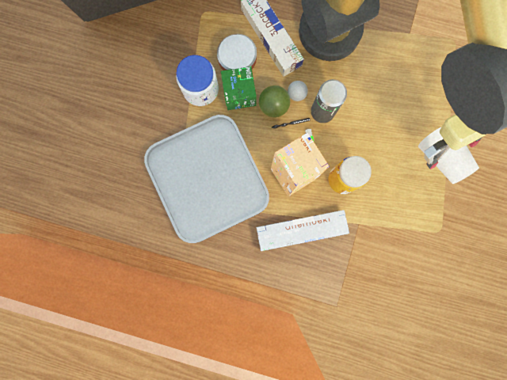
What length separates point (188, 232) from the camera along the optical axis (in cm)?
95.3

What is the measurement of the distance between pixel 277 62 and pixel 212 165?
261mm

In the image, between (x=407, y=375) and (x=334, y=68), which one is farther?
(x=407, y=375)

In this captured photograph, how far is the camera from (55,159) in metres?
0.973

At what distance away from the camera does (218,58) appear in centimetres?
96.2

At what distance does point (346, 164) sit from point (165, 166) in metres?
0.382

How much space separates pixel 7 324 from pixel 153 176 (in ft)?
3.708

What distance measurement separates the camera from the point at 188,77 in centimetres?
88.4

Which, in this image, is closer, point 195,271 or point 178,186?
point 178,186

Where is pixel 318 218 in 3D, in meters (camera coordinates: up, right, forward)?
(-0.059, 0.131, 0.921)

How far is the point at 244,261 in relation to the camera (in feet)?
3.117

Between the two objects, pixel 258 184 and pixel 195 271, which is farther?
pixel 195 271

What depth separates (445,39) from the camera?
39.31 inches

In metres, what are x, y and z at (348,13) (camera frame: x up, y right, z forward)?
(0.328, 0.175, 0.838)

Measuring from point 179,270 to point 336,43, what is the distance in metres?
1.053

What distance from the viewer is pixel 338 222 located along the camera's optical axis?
0.920 m

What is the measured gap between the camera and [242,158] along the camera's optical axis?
96.9 centimetres
